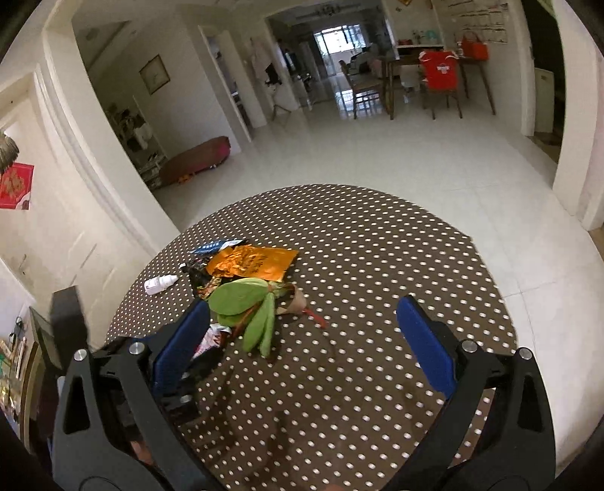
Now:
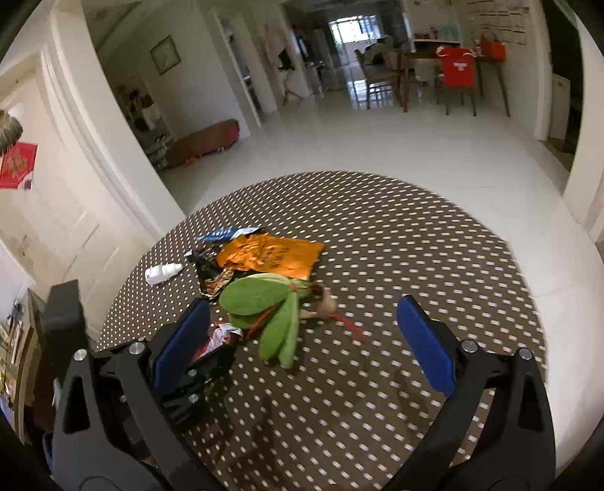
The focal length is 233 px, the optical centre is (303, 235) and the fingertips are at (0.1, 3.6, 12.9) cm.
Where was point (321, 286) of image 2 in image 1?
[294, 287]
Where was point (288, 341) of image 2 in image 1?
[266, 334]
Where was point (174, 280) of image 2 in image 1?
[170, 290]
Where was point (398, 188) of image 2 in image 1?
[373, 198]
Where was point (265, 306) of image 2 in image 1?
[247, 306]
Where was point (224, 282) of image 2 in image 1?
[213, 288]
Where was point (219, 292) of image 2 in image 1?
[209, 297]
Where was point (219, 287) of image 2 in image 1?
[209, 293]
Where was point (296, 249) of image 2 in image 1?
[273, 256]
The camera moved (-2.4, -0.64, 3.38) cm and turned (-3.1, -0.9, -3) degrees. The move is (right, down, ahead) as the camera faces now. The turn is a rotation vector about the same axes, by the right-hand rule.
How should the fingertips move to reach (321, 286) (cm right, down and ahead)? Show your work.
Same point in image 1: (294, 287)
Lens distortion: small
Corrected for the turn = (294, 287) rotated by (3.1, 0.9, 3) degrees = (295, 273)
Disparity in x = 295 - 321 = -26 px
Pixels from centre = 295 - 303 = -8 px
Depth = (focal length * move right - pixels from centre * move ahead) / disparity = (233 * (-2.4) - (-8) * 3.38) / (-26) = (-559.2 - (-27.04)) / (-26) = -532.16 / (-26) = 20.5 cm
Right of the camera = (x - centre x) * depth / focal length = (321 - 303) * 20.5 / 233 = 1.6 cm
Down from the camera = (y - centre y) * depth / focal length = (286 - 235) * 20.5 / 233 = 4.5 cm
Offset = (right, down, depth) - fingertips = (1.6, 4.5, 20.5) - (0.1, 3.6, 12.9) = (1.5, 0.9, 7.6) cm
Between the fingers? no
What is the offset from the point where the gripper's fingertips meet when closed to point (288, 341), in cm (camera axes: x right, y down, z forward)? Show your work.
Same point in image 1: (266, 334)
Lens distortion: small
Corrected for the turn = (266, 334) rotated by (3.1, 0.9, 3) degrees = (266, 317)
Disparity in y = 317 - 341 = -24 px
Pixels from centre = 317 - 235 = 82 px
Depth = (focal length * move down - pixels from centre * move ahead) / disparity = (233 * (-0.64) - 82 * 3.38) / (-24) = (-149.12 - 277.16) / (-24) = -426.28 / (-24) = 17.8 cm
Right of the camera ~ -1.2 cm
Down from the camera ~ 8.7 cm
Offset = (right, down, depth) - fingertips = (-1.2, 8.7, 17.8) - (0.1, 3.6, 12.9) = (-1.3, 5.1, 4.9) cm
Between the fingers? no
